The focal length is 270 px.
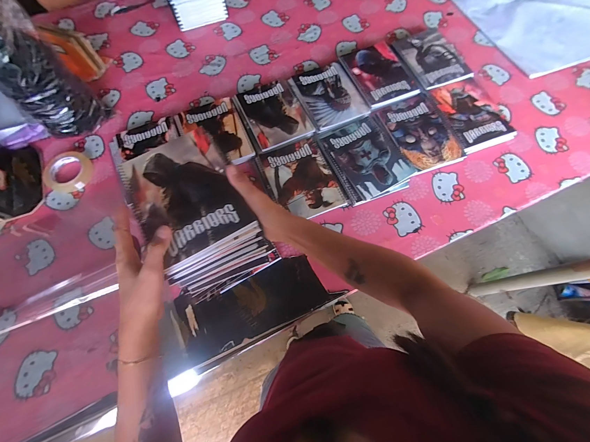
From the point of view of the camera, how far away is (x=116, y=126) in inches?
29.20

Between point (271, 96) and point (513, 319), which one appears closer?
point (271, 96)

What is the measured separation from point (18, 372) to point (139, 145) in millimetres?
536

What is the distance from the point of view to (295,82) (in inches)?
29.63

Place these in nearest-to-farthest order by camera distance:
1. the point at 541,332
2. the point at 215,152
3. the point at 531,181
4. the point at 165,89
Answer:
the point at 215,152
the point at 531,181
the point at 165,89
the point at 541,332

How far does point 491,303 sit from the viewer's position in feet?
4.86

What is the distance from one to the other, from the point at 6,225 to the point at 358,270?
0.82 metres

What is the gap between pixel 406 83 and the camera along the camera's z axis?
0.74m

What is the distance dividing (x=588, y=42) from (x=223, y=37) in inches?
45.01

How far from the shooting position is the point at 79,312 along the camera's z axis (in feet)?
1.83

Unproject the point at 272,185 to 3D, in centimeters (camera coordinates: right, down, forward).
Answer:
(-5.4, -8.5, 63.0)

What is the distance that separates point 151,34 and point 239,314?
0.94 meters

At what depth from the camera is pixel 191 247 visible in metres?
0.38

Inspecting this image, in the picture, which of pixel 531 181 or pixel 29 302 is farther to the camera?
pixel 531 181

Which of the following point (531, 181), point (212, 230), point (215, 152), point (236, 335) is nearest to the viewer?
point (212, 230)

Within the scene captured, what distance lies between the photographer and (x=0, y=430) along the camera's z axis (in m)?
0.49

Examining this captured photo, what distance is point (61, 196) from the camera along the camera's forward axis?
665 millimetres

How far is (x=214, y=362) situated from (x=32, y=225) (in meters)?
0.61

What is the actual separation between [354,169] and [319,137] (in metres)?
0.13

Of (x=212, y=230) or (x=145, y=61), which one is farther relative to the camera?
(x=145, y=61)

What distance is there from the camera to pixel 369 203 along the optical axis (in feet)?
2.10

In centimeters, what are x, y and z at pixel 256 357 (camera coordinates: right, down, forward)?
(-19.3, 67.9, 132.1)

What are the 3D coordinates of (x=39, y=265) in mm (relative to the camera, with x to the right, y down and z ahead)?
(-571, 100, 597)
